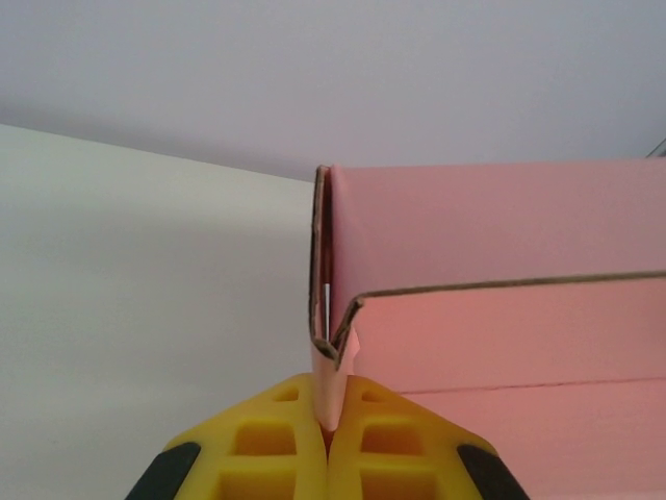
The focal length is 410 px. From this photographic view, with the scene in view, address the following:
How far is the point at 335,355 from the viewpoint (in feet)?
0.208

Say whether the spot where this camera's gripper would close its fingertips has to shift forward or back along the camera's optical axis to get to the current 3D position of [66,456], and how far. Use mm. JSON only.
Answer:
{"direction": "forward", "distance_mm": 136}

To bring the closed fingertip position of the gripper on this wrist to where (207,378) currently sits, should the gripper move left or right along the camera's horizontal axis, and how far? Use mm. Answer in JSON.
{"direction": "left", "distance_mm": 89}

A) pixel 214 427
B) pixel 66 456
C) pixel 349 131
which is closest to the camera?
pixel 214 427

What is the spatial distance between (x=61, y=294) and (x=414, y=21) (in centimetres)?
42.4

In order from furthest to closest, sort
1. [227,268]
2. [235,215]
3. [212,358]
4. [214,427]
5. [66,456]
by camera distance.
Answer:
[235,215], [227,268], [212,358], [66,456], [214,427]

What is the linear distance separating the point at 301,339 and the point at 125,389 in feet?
0.450

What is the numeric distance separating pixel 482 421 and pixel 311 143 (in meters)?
0.434

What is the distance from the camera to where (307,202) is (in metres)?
0.486

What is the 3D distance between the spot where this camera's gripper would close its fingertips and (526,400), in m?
0.093

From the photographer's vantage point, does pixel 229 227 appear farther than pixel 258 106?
No

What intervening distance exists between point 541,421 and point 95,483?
0.761 feet

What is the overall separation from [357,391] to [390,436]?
0.044ft

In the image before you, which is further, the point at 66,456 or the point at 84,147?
the point at 84,147

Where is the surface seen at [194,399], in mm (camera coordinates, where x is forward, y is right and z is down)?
(278, -93, 102)

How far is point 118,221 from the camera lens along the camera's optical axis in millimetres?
359

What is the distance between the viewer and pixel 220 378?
11.60 inches

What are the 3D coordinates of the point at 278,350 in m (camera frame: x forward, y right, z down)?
(0.330, -0.041, 0.081)

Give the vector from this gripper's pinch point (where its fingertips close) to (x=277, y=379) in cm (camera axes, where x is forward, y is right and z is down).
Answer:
(21.9, -4.2, 6.4)

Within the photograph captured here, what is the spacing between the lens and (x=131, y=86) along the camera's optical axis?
16.82 inches

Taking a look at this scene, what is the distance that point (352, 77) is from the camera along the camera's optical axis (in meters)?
0.472

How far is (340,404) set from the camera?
76 millimetres

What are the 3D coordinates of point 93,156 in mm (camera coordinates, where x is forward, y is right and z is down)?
(404, -236, -93)

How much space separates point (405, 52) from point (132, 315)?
0.392m

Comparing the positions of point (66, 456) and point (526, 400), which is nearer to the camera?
point (526, 400)

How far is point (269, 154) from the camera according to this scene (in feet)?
1.721

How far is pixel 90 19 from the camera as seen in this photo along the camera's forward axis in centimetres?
37.6
